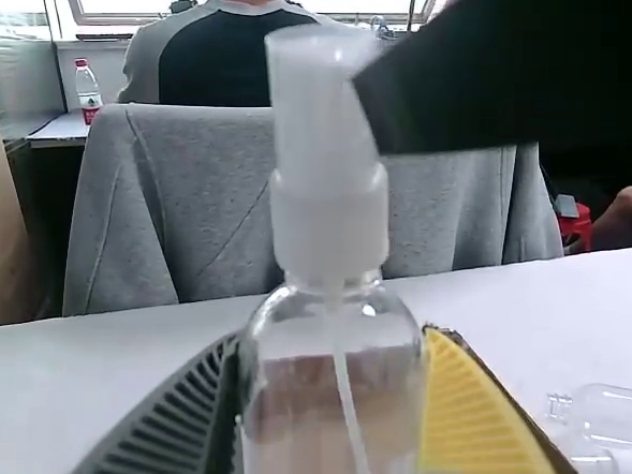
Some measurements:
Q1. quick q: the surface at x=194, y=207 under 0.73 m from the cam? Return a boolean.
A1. True

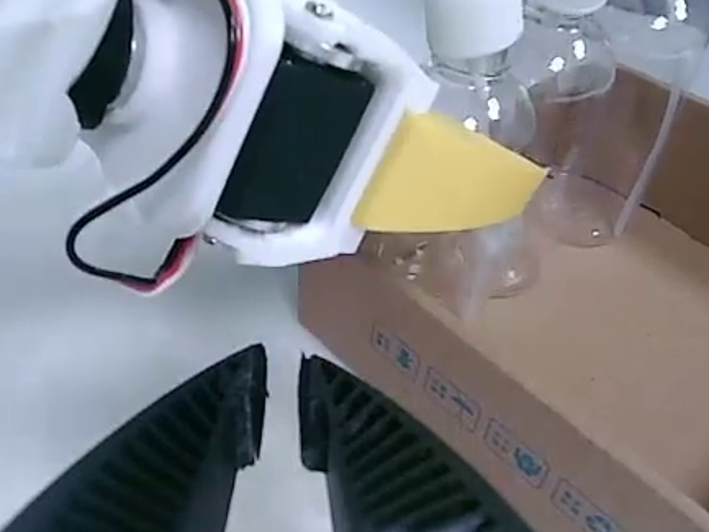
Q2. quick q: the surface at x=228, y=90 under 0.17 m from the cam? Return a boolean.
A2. True

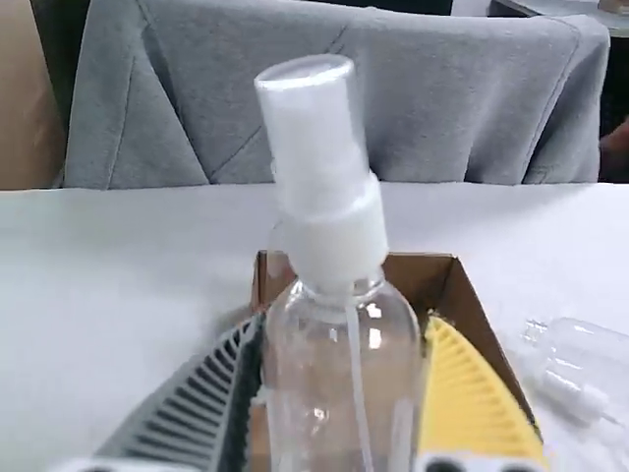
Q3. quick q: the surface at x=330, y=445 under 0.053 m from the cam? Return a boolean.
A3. False

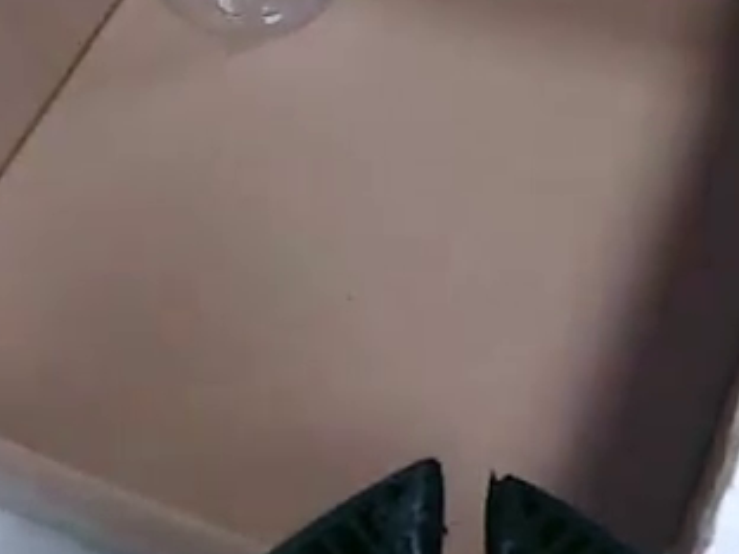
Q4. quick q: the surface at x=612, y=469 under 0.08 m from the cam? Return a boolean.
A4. False

